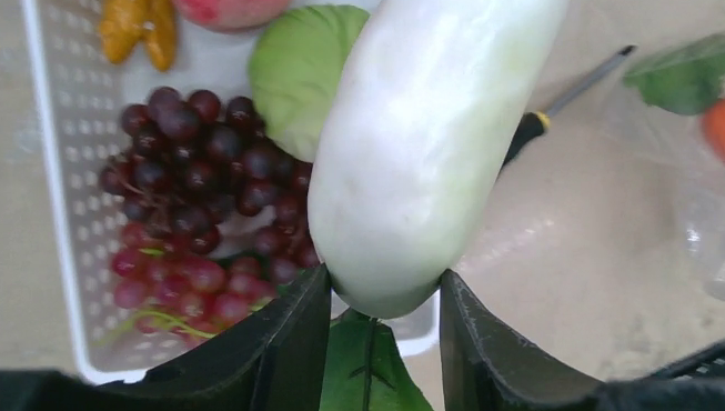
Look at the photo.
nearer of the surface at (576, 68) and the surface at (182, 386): surface at (182, 386)
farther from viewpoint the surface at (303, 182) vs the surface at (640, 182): surface at (640, 182)
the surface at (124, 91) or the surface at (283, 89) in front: surface at (283, 89)
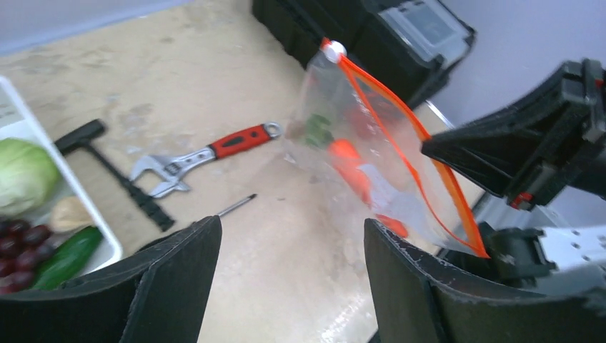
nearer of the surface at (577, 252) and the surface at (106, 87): surface at (577, 252)
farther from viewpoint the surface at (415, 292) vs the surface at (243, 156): surface at (243, 156)
